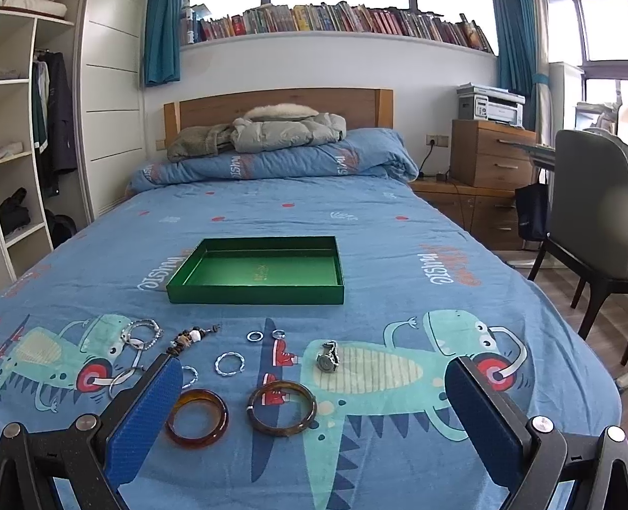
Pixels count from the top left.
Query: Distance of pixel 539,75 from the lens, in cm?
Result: 144.9
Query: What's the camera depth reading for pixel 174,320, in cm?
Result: 45.8
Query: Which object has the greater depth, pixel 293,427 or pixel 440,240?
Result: pixel 440,240
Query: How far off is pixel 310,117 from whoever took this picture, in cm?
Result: 167.7
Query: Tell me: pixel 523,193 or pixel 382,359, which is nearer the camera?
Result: pixel 382,359
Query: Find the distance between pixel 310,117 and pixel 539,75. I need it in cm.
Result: 167.1
